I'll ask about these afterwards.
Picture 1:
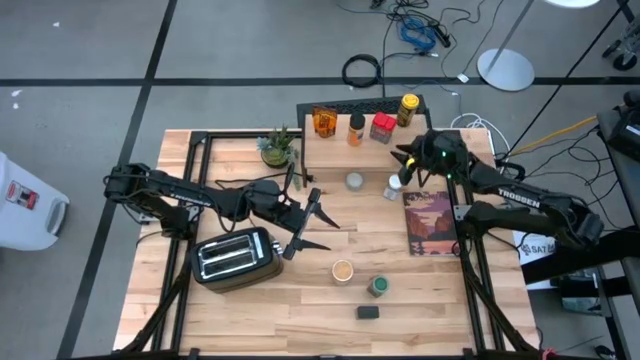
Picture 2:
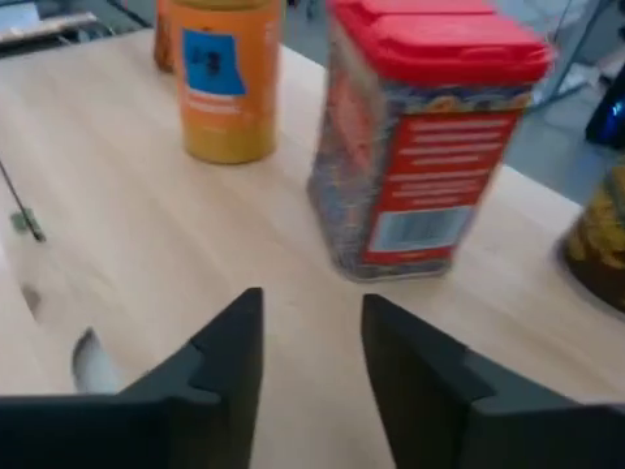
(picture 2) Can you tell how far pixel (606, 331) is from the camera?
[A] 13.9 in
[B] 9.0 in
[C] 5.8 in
C
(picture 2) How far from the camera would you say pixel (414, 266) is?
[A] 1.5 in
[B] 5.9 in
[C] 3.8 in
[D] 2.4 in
B
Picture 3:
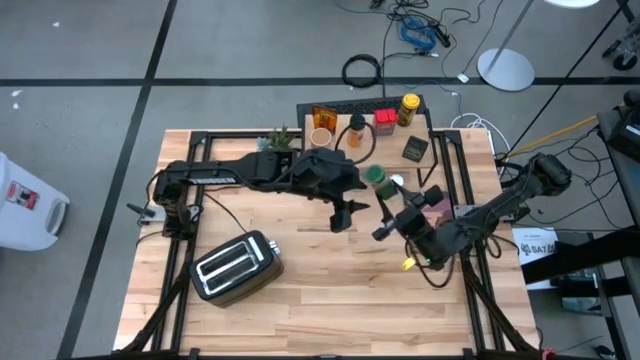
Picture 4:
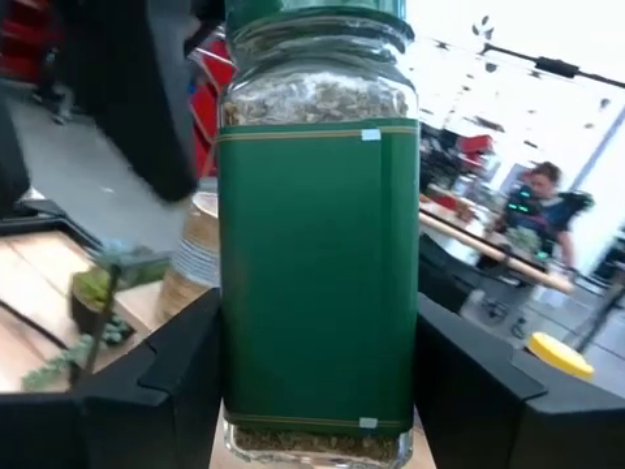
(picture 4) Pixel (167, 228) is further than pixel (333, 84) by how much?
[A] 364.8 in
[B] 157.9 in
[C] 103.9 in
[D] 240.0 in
C
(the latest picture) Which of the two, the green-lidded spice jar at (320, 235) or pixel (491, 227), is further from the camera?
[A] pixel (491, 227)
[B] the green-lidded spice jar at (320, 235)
A
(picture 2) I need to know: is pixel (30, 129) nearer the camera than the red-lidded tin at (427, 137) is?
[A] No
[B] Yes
A
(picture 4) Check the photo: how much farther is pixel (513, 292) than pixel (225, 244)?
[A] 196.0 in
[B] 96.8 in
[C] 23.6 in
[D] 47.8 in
B
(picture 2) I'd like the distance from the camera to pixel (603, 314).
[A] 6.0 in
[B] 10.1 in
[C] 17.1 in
A
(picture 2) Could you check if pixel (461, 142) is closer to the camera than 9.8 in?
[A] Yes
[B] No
A
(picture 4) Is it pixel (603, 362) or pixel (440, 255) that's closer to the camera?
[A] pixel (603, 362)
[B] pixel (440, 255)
B
